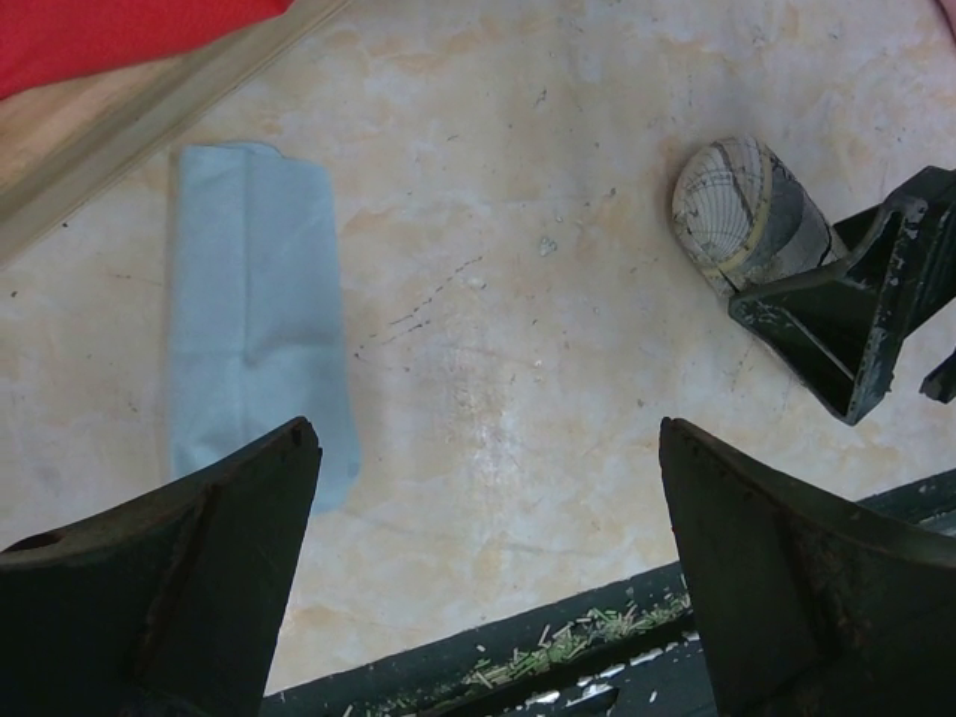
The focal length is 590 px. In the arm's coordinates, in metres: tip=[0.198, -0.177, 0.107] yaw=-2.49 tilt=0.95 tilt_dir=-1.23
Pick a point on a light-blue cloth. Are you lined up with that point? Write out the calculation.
Light-blue cloth: pixel (257, 335)
Where the gripper would land if lowered straight down: (400, 409)
Error right in the image ≈ -0.055 m
Error up in the image ≈ 0.030 m
Image right, in the arm's axes = (cos(yaw), sin(yaw)) = (cos(-2.49), sin(-2.49)) = (-0.795, -0.606)
Image up, in the arm's axes = (-sin(yaw), cos(yaw)) = (0.606, -0.795)
Move = error right × image right + error up × image up = -0.055 × (-0.795, -0.606) + 0.030 × (0.606, -0.795) = (0.062, 0.009) m
New position = tip + move = (0.198, -0.177) + (0.062, 0.009) = (0.260, -0.168) m
Distance to move = √(0.062² + 0.009²) = 0.063 m
Lined up (within 0.02 m)? 0.063 ≥ 0.02, so no
